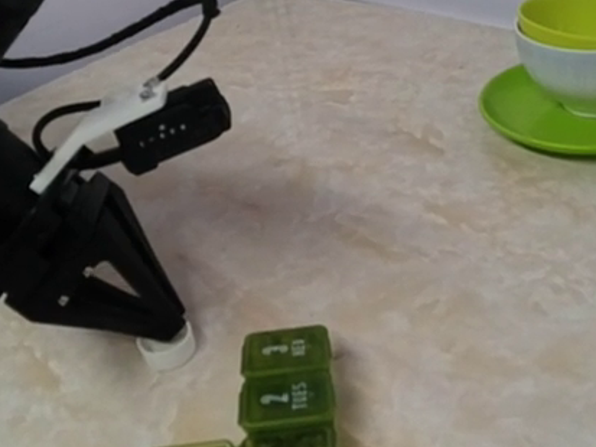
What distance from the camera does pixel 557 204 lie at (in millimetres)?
434

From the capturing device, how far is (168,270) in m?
0.449

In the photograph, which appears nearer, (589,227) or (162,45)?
(589,227)

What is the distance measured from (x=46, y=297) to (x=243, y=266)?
12.9cm

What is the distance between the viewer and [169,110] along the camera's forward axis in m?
0.327

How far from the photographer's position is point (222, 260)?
44.9 cm

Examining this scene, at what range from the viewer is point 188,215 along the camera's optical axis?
0.499m

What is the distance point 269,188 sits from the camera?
0.510 metres

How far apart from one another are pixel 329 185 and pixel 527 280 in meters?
0.163

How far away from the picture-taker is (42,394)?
375mm

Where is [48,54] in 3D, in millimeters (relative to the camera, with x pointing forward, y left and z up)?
(827, 293, 198)

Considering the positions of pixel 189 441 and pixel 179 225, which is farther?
pixel 179 225

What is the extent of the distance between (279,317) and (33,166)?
5.89 inches

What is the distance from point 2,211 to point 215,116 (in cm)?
10.8

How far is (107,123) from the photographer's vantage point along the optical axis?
32.6 cm

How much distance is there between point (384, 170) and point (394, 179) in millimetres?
15

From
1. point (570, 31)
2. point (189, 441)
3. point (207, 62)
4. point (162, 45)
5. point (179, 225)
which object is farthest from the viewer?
point (162, 45)

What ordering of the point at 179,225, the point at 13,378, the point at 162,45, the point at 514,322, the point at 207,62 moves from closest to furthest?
1. the point at 514,322
2. the point at 13,378
3. the point at 179,225
4. the point at 207,62
5. the point at 162,45

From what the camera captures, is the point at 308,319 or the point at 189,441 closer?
the point at 189,441

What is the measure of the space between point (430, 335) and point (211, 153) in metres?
0.268

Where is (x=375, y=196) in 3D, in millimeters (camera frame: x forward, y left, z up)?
(476, -51, 17)

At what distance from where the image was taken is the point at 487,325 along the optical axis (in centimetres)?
36.1

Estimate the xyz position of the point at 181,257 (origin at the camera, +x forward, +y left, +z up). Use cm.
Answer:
(45.8, 7.3, -2.1)
